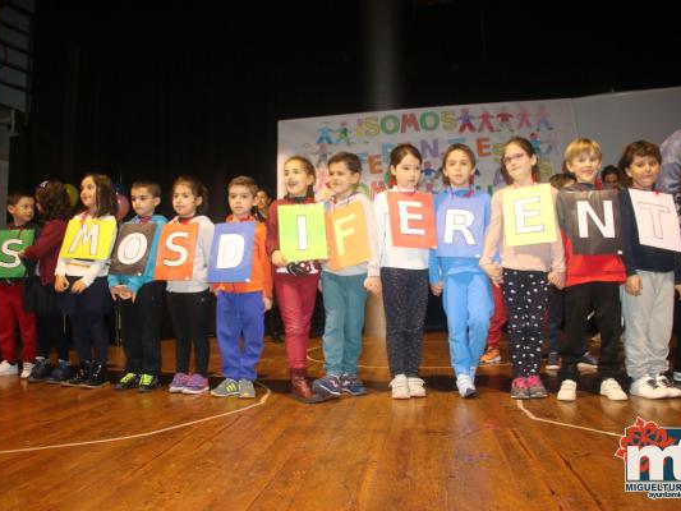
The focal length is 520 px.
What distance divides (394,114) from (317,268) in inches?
130

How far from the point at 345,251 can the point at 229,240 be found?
0.64 meters

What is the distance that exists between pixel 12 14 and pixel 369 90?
397 centimetres

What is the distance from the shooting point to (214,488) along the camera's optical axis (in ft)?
4.78

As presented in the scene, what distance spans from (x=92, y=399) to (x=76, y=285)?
69 centimetres

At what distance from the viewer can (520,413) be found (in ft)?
7.39

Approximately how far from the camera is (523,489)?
56.1 inches

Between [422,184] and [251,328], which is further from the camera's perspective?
[422,184]

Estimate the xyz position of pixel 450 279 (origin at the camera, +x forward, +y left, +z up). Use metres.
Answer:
(2.69, -0.56, -0.12)

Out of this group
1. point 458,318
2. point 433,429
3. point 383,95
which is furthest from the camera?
point 383,95

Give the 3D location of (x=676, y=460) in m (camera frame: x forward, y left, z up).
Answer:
(1.53, -0.98, -0.60)

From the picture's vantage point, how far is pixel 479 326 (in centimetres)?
260

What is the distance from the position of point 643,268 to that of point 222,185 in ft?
14.4

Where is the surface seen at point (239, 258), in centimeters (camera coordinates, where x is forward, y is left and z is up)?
(271, 53, -2)

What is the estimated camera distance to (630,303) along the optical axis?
2655 millimetres

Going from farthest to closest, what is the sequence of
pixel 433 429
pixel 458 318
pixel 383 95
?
pixel 383 95 → pixel 458 318 → pixel 433 429

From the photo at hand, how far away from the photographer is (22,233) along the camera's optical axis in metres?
3.48

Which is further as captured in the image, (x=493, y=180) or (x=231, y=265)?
(x=493, y=180)

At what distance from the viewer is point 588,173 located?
2.62 metres

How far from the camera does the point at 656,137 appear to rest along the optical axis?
5.18m

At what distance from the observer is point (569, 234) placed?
8.50ft

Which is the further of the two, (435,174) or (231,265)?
(435,174)

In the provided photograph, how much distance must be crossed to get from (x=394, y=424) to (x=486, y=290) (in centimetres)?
91
